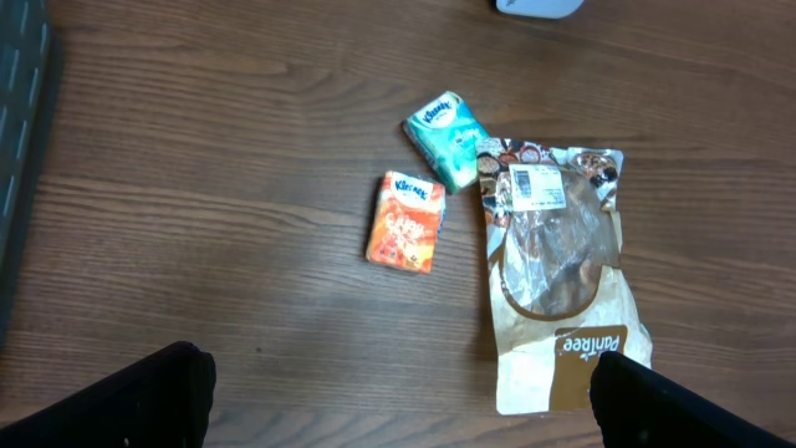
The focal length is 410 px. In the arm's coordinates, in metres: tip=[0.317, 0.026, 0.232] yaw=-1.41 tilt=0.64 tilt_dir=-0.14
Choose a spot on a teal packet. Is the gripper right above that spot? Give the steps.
Teal packet: at (445, 132)
Where the gripper would land: (332, 310)
Gap right in the image: about 0.086 m
Gap up in the image: about 0.148 m
Image right, in the arm's axes = (cos(yaw), sin(yaw)) = (cos(-1.41), sin(-1.41)) = (0.160, -0.987)
Image up, in the arm's axes = (-sin(yaw), cos(yaw)) = (0.987, 0.160)
Move = gap right * image right + gap up * image up = 0.086 * (0.160, -0.987) + 0.148 * (0.987, 0.160) = (0.160, -0.061) m
New position = tip + move = (0.317, 0.026) + (0.160, -0.061) = (0.477, -0.035) m
Length of the move = sqrt(0.160^2 + (-0.061)^2) = 0.171 m
Lined up (within 0.02 m)? 0.171 >= 0.02, so no
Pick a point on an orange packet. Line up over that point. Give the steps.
Orange packet: at (411, 209)
Where the gripper would land: (332, 310)
Gap right in the image: about 0.056 m
Gap up in the image: about 0.080 m
Image right, in the arm's axes = (cos(yaw), sin(yaw)) = (cos(-1.41), sin(-1.41)) = (0.160, -0.987)
Image up, in the arm's axes = (-sin(yaw), cos(yaw)) = (0.987, 0.160)
Move = gap right * image right + gap up * image up = 0.056 * (0.160, -0.987) + 0.080 * (0.987, 0.160) = (0.088, -0.042) m
New position = tip + move = (0.317, 0.026) + (0.088, -0.042) = (0.405, -0.016) m
Length of the move = sqrt(0.088^2 + (-0.042)^2) = 0.098 m
Already lined up (within 0.02 m)? 0.098 >= 0.02, so no
